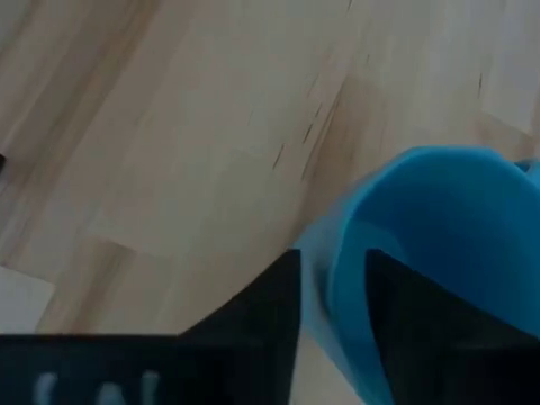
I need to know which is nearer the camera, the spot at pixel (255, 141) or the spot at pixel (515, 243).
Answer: the spot at pixel (515, 243)
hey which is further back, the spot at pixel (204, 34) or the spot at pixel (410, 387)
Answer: the spot at pixel (204, 34)
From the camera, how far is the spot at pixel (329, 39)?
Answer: 8.6 inches
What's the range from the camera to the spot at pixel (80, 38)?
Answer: 7.7 inches
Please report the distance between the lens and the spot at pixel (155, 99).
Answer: 7.7 inches
